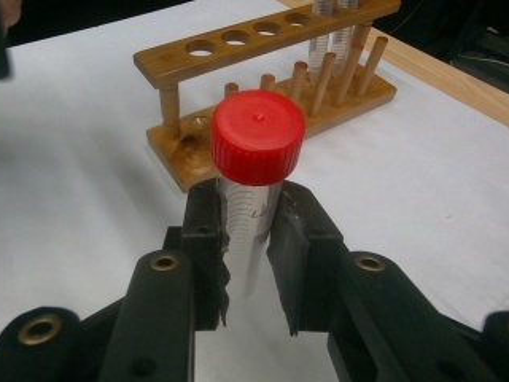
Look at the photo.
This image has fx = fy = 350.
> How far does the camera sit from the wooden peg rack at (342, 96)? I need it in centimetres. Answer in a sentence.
The camera sees the wooden peg rack at (342, 96) at a depth of 30.7 cm.
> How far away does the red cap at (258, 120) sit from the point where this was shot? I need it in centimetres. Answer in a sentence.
The camera is separated from the red cap at (258, 120) by 6.2 cm.
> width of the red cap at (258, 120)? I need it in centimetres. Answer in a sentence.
The red cap at (258, 120) is approximately 1.6 cm in width.
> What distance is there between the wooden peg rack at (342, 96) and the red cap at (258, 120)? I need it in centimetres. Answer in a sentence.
The wooden peg rack at (342, 96) and the red cap at (258, 120) are 27.7 cm apart.
